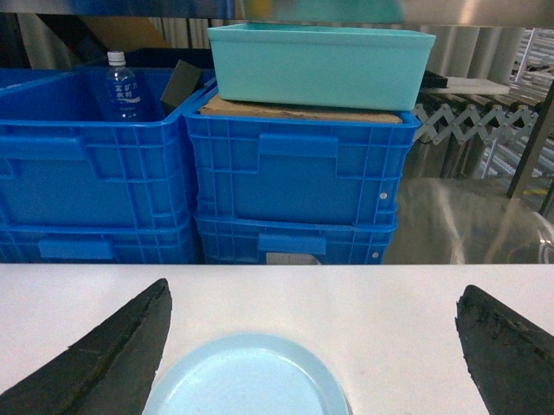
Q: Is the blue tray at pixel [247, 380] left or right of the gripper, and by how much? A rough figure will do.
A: left: 5 centimeters
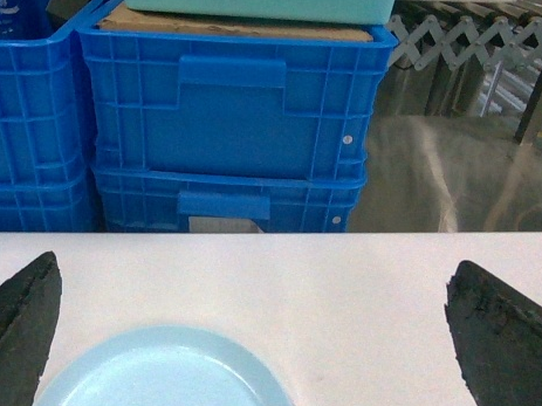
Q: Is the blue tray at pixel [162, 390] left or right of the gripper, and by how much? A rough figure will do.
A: left: 5 centimeters
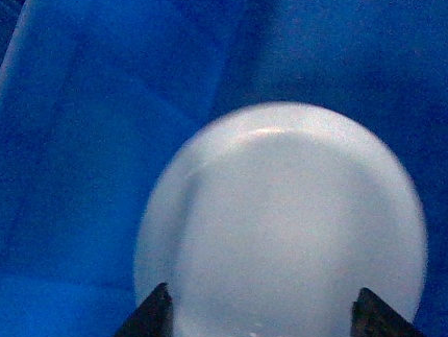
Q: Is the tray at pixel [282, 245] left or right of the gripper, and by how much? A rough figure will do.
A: right: 3 centimeters
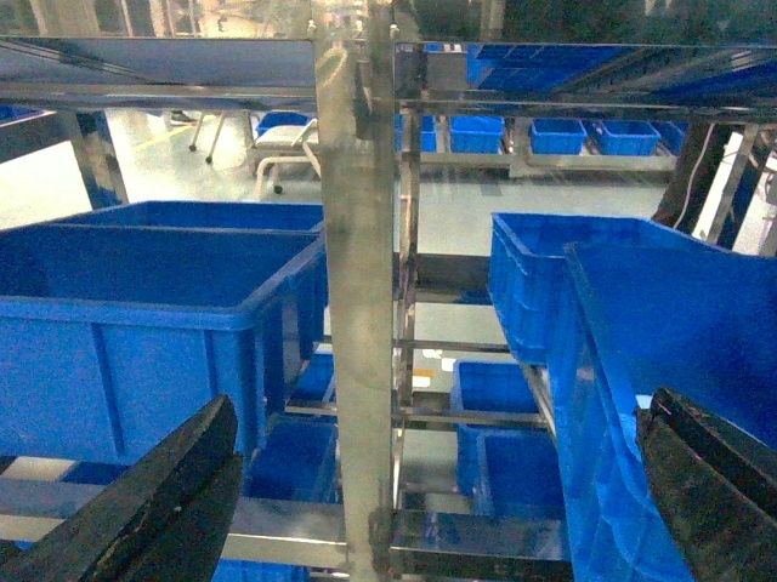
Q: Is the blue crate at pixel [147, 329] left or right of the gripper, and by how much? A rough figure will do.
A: left: 22 centimeters
